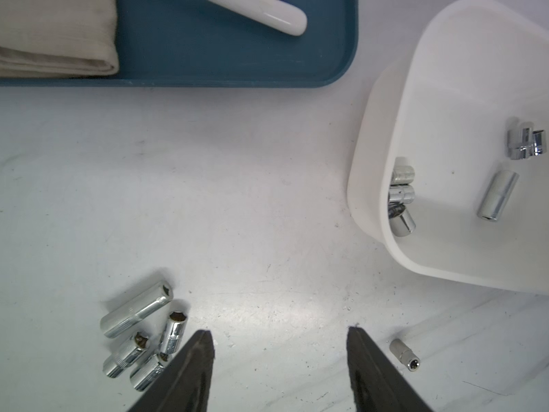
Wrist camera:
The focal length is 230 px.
### If something struck the thin socket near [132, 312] on its right as seen in the photo, would the thin socket move toward the middle or the edge of the frame?
the edge

### In a 1x2 grid whose cells are indexed by decreasing x, which cell contains the thin socket, column 1 or column 0?
column 1

